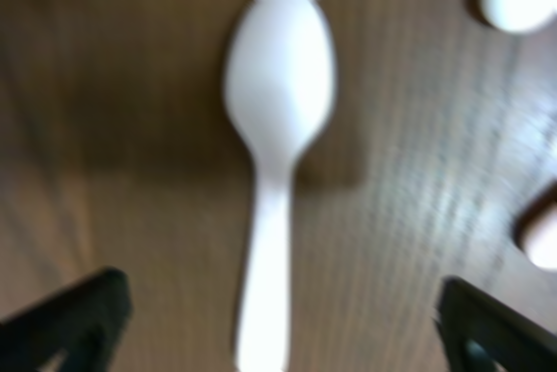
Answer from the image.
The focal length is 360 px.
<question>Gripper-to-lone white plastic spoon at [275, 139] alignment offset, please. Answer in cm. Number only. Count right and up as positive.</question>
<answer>-0.2, +2.8</answer>
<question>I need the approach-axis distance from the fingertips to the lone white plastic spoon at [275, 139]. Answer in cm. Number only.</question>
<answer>4.8</answer>
